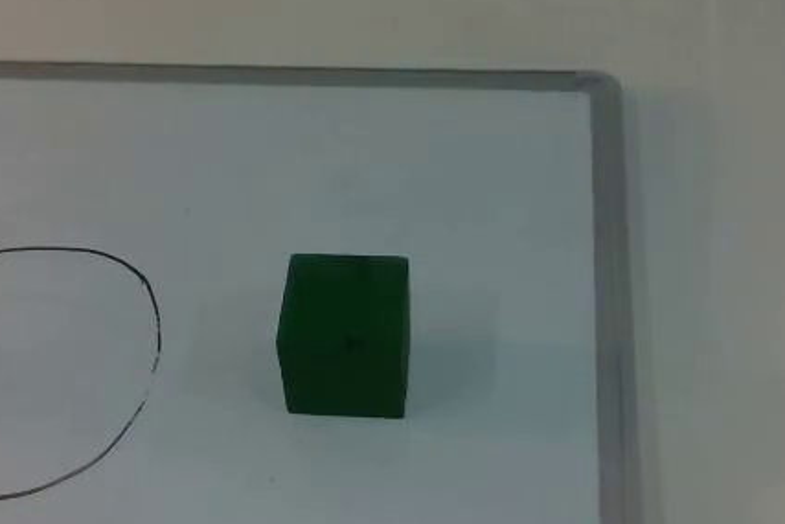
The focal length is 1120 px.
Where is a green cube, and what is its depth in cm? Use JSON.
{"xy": [346, 335], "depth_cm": 42.5}
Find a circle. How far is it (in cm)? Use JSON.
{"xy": [0, 370], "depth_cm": 49.2}
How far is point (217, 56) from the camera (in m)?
0.64
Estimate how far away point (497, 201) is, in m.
0.55
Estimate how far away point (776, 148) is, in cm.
56.5
